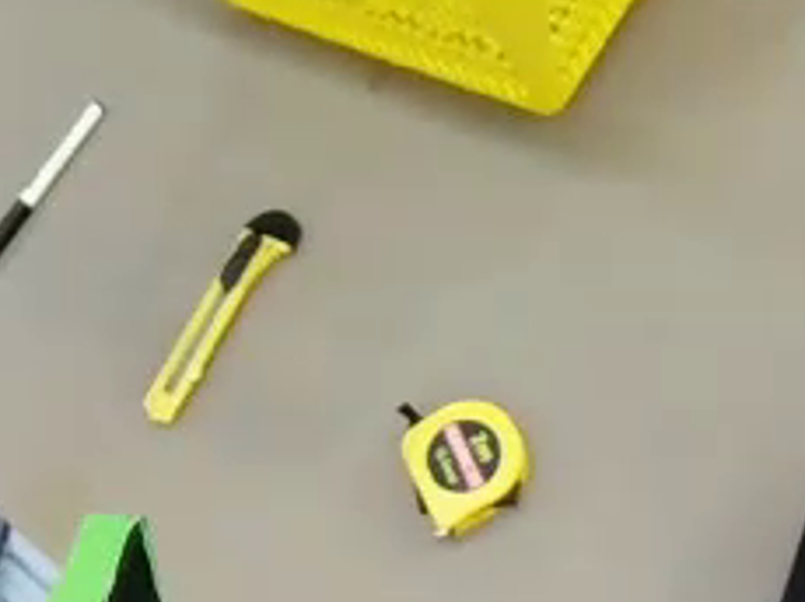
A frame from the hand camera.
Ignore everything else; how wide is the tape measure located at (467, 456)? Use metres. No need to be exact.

0.06 m

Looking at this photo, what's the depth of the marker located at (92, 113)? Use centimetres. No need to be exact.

86 cm

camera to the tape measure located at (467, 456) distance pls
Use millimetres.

625 mm

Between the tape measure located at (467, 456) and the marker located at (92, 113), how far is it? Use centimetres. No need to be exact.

40 cm

